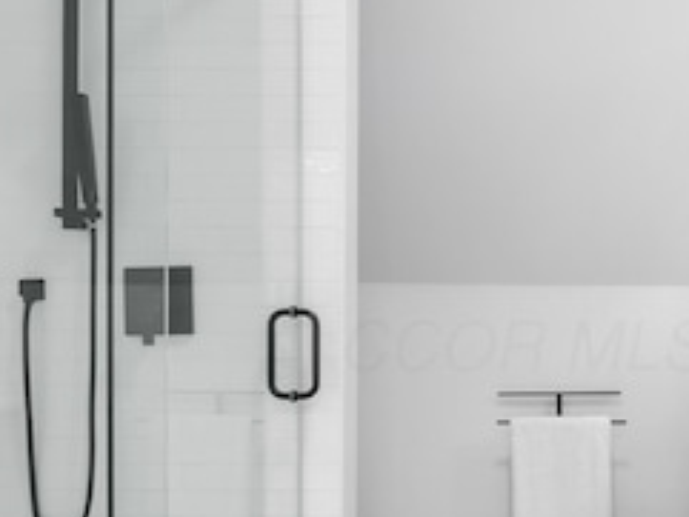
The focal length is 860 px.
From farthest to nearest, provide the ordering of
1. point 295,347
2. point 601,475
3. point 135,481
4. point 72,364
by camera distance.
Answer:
point 601,475 → point 295,347 → point 72,364 → point 135,481

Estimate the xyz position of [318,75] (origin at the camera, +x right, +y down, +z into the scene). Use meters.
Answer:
(-0.05, -0.46, 2.33)

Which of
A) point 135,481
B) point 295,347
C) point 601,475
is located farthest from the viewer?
point 601,475

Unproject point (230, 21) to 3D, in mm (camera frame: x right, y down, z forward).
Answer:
(-217, -486, 1952)

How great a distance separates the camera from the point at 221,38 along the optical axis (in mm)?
1890

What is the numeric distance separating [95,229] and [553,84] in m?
1.81

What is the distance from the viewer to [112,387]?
4.54 ft

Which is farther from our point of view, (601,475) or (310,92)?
(601,475)

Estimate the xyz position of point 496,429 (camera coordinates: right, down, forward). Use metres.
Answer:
(0.60, 0.68, 3.32)

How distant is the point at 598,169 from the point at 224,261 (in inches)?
63.8

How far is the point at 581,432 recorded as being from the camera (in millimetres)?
3022

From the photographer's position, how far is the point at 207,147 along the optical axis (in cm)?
179

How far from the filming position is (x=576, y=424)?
9.95 ft

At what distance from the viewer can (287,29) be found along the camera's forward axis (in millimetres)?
2279

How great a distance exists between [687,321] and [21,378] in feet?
7.79

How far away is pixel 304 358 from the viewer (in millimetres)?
2262

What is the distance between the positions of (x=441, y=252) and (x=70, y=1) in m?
1.84

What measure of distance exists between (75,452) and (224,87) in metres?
0.79

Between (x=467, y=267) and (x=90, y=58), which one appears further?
(x=467, y=267)

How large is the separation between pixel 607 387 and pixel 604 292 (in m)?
0.37

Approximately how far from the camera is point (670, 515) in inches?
123

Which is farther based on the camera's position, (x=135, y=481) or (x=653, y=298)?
(x=653, y=298)

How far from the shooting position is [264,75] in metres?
2.13
